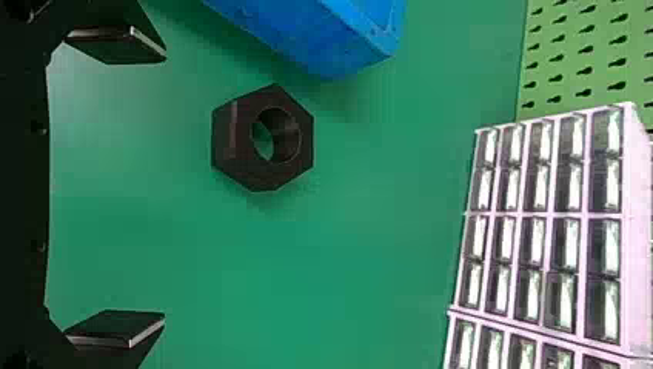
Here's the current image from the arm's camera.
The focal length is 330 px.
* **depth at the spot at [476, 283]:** 52.4 cm
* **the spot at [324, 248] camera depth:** 38.9 cm
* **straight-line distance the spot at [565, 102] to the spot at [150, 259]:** 77.1 cm
